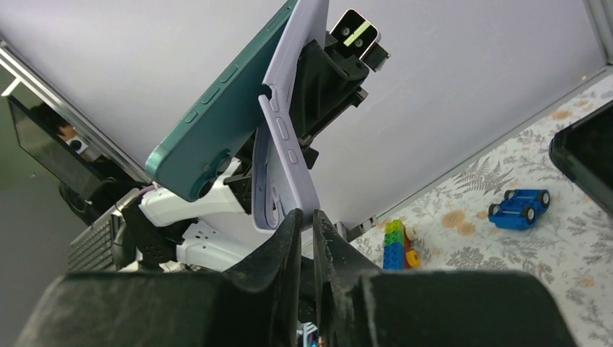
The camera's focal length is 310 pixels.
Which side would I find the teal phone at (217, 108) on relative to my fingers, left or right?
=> Left.
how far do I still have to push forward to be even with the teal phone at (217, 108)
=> Approx. 0.051 metres.
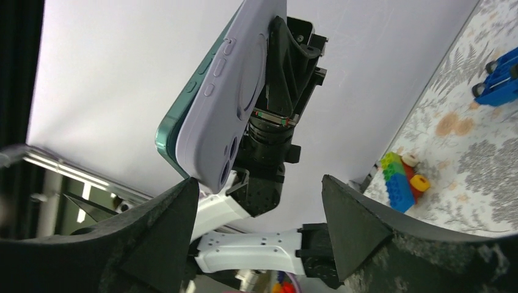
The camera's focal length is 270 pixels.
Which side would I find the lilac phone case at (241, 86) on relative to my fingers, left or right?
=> Left.
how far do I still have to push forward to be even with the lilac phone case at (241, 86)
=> Approx. 0.039 metres.
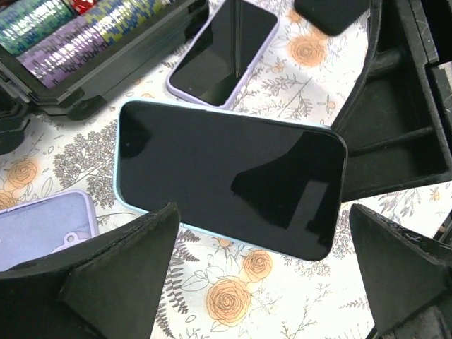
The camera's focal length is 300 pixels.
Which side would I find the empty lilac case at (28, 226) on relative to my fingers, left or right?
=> Left.
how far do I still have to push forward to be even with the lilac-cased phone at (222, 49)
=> Approx. 0.247 metres.
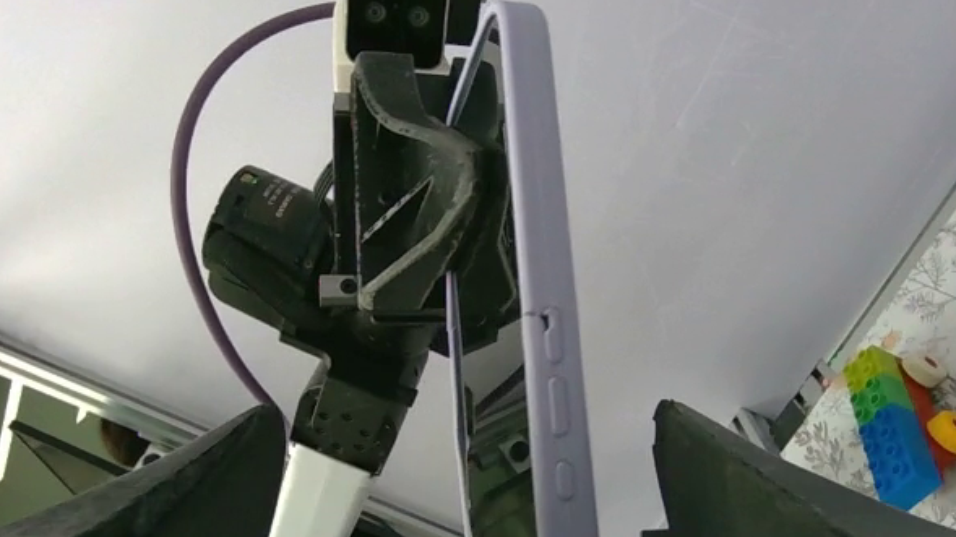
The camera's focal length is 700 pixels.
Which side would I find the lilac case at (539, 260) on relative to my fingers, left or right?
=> Right.
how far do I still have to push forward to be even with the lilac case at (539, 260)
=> Approx. 0.022 metres.
